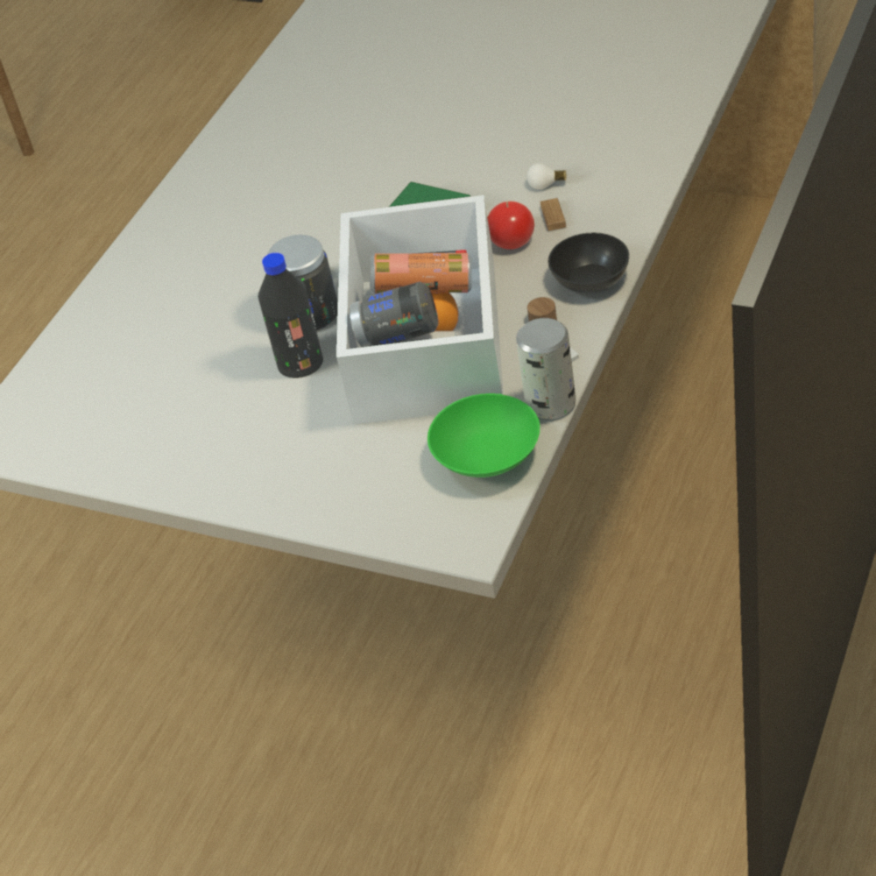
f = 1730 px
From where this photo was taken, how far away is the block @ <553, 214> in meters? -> 2.51
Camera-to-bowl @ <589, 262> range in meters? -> 2.43
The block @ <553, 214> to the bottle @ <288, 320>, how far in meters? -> 0.46
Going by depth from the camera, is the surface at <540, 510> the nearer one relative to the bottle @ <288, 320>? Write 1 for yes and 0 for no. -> 0
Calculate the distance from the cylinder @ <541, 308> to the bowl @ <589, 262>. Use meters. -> 0.13
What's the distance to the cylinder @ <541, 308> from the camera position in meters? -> 2.34
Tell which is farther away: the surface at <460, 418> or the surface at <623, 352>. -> surface at <623, 352>
